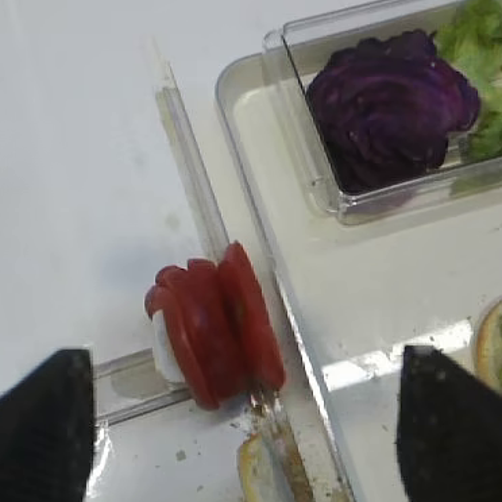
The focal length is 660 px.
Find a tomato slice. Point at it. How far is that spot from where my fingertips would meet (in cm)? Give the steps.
Where the fingertips would meet: pixel (247, 391), depth ≈ 12.1 cm
Tomato slice: pixel (242, 290), depth ≈ 33.9 cm
Ahead = object depth − fingertip depth = 33.9 − 12.1 = 21.8 cm
Right of the fingertips ≈ -0.1 cm
Down from the fingertips ≈ -0.1 cm
Distance = √(ahead² + right² + down²) = √(21.8² + (-0.1)² + (-0.1)²) = 21.8 cm
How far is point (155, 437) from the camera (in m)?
0.372
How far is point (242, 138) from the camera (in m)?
0.449
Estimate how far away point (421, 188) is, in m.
0.378
